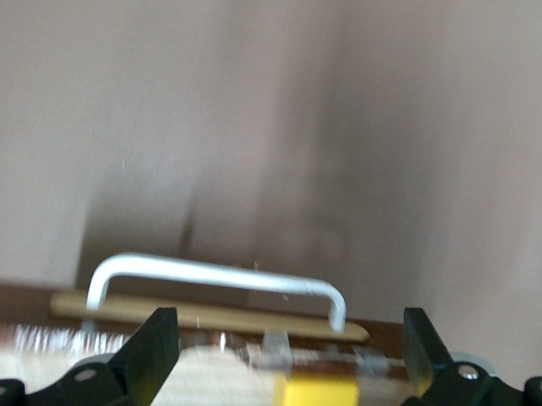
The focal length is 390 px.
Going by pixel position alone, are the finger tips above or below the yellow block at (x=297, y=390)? above
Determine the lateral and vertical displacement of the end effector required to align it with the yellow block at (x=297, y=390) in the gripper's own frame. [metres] 0.001 metres left, 0.081 metres down
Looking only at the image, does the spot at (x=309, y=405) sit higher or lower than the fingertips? lower
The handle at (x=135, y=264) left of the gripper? yes
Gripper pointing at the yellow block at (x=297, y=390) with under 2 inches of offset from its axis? no
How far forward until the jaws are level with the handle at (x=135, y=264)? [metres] 0.114 metres
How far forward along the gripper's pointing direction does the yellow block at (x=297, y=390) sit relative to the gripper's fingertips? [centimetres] 6.8 centimetres
